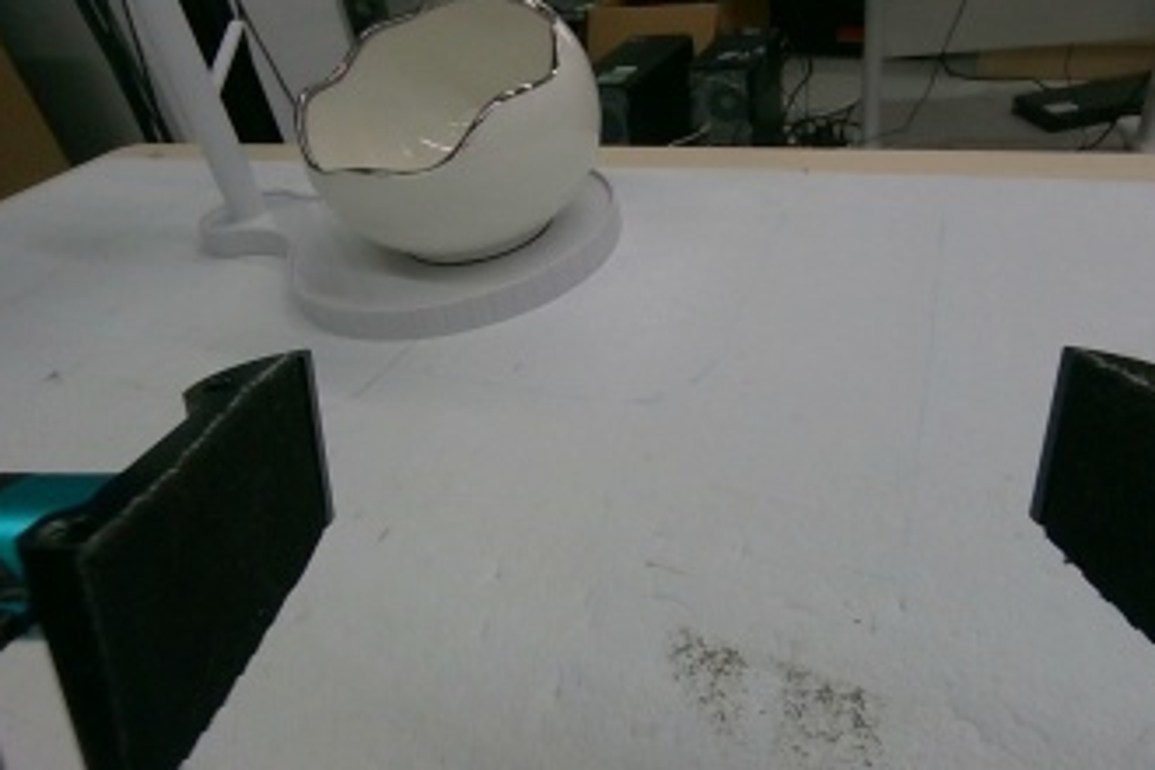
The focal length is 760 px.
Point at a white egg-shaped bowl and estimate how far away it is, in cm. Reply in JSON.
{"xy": [481, 134], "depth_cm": 28.9}
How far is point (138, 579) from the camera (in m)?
0.060
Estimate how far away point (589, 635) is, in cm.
19.5
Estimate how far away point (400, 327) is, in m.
0.325
